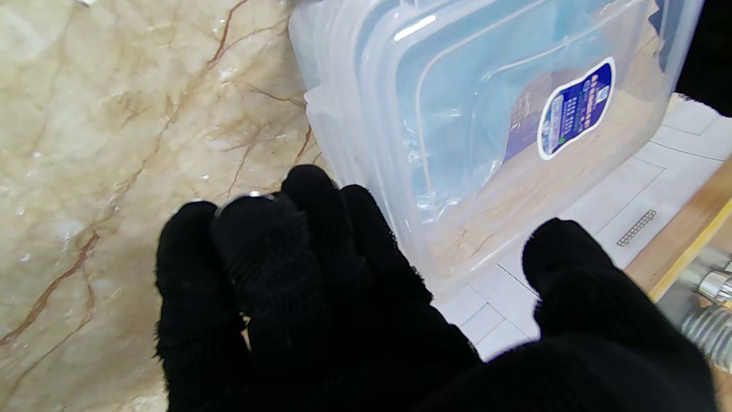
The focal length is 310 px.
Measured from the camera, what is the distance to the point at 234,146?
164 millimetres

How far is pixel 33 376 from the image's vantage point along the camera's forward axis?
0.166 m

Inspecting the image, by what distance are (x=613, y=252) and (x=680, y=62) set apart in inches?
11.08

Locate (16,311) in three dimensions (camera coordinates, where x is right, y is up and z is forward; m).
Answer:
(-0.167, -0.051, 0.146)

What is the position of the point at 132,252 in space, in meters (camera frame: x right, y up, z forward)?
(-0.122, -0.025, 0.162)

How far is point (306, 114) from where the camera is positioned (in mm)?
176

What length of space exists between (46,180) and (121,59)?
0.060 metres

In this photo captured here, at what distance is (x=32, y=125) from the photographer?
117 mm

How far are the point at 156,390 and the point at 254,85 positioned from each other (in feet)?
0.731

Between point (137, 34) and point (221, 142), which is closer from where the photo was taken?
point (137, 34)

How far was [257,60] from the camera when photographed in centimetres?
14.9

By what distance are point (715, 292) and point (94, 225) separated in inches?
20.98

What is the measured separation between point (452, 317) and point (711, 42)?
32.7 cm

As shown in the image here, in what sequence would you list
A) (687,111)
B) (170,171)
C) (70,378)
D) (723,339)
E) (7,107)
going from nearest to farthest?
(7,107)
(170,171)
(70,378)
(723,339)
(687,111)

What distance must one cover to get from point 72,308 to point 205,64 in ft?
0.470

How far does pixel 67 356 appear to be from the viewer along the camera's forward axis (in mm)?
172

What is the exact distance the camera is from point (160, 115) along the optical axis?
0.455 ft

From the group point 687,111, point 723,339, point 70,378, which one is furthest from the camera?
point 687,111

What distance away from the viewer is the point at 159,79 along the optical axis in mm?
132

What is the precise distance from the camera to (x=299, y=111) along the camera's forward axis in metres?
0.173

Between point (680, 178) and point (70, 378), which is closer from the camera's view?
point (70, 378)

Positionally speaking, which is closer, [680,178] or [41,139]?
[41,139]

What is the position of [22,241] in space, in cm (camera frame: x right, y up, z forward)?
(-15.0, -1.6, 13.4)
